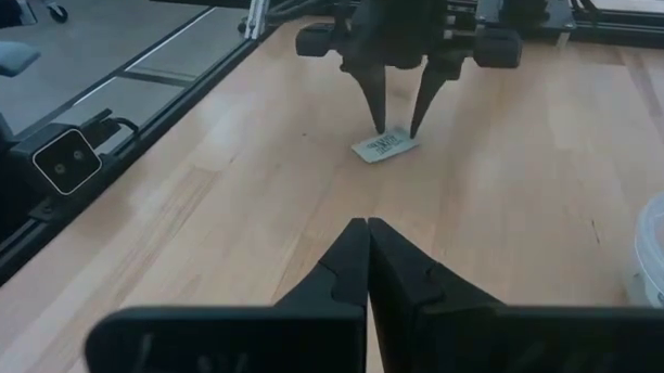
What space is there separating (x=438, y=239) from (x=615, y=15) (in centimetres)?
46.5

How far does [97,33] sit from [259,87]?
10.550ft

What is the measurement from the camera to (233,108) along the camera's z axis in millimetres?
394

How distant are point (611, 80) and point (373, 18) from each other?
0.32 m

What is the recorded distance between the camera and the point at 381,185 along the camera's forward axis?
30.1cm

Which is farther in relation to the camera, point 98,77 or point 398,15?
point 98,77

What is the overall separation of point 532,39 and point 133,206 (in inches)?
20.85

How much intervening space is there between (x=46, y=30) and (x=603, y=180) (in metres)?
3.92

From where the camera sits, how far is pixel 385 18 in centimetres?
26.2

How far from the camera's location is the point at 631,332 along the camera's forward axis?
3.4 centimetres

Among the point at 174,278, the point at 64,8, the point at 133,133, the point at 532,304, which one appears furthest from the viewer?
the point at 64,8

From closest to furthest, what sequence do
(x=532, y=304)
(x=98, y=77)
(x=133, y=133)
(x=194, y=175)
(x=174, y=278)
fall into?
(x=532, y=304) → (x=174, y=278) → (x=194, y=175) → (x=133, y=133) → (x=98, y=77)

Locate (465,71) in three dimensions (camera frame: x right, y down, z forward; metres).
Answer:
(0.166, -0.143, 0.433)

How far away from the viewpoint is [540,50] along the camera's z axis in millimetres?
462

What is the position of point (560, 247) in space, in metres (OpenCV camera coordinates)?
(0.164, 0.044, 0.251)

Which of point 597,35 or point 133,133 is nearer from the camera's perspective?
point 133,133

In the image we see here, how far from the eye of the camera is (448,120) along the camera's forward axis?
14.24 inches

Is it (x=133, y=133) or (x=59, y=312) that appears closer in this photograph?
(x=59, y=312)

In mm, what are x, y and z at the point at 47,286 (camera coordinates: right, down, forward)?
(-202, 71, 248)

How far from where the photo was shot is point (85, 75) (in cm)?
232.1

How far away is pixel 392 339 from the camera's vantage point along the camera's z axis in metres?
0.08

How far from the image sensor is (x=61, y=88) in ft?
7.24

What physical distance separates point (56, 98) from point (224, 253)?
8.318 feet
